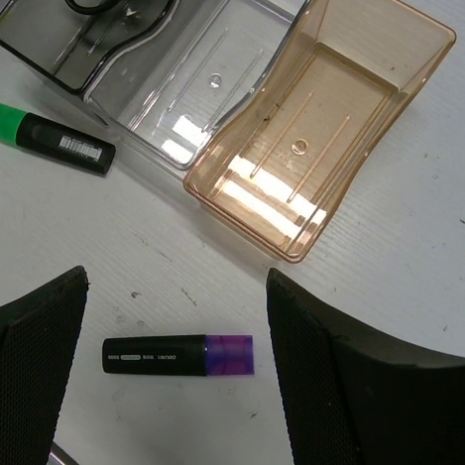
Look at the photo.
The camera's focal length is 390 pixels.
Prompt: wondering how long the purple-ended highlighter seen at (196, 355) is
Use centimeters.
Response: 10 cm

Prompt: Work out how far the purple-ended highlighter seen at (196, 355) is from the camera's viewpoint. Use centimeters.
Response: 26 cm

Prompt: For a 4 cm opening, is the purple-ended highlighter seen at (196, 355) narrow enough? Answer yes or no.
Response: Yes

